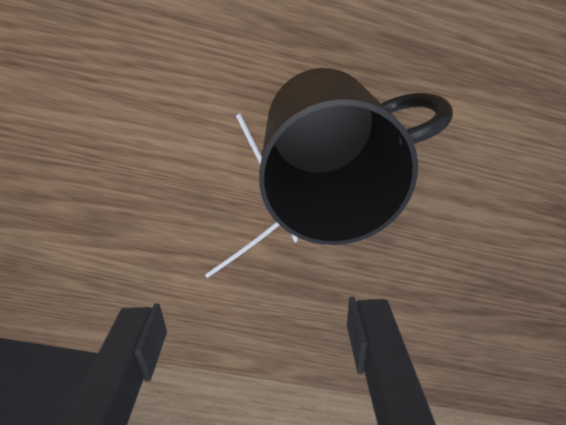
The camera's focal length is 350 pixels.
[INFO] closest to fingertips between the surface at (x=559, y=309) and the surface at (x=247, y=166): the surface at (x=247, y=166)
[INFO] the mug seen at (x=340, y=157) horizontal side vs hand: right
[INFO] lateral correction for the surface at (x=138, y=250): left
[INFO] remaining stroke from fingertips to the mug seen at (x=340, y=157): 20.6 cm
